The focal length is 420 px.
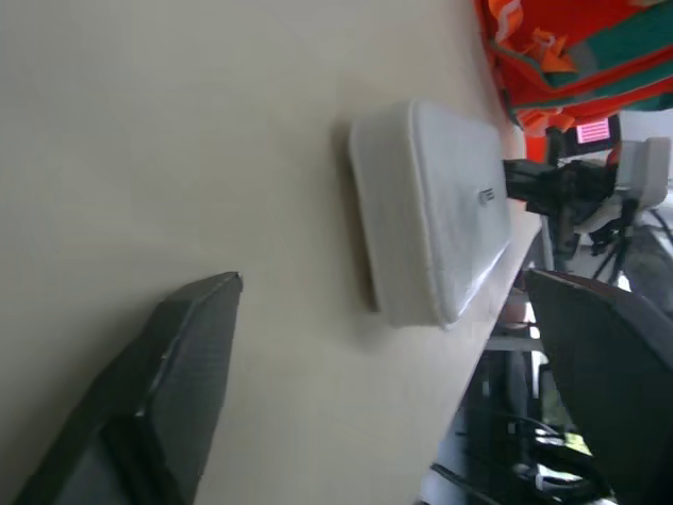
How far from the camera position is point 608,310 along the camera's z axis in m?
0.07

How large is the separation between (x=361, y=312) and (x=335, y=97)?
0.255 ft

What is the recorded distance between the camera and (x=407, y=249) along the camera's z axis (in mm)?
144

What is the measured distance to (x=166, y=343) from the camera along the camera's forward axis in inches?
2.51

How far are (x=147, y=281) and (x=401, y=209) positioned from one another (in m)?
0.09

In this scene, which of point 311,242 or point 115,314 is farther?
point 311,242

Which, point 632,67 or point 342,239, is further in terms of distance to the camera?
point 632,67

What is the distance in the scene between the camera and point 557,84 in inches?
17.11

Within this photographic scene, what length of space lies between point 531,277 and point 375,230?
0.06 metres

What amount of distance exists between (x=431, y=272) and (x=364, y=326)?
3.3 cm

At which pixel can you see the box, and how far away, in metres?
[431, 210], 0.140 metres

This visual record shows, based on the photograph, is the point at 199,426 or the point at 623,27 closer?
the point at 199,426

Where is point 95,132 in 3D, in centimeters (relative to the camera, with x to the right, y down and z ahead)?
(-4.6, -2.3, 7.9)

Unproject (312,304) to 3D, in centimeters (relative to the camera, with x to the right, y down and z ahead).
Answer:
(-0.7, 1.6, 12.9)

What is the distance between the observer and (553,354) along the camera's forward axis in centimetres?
8.8

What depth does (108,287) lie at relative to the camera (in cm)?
8.0

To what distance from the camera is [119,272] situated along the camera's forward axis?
0.08 m

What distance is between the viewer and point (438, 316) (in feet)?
0.48
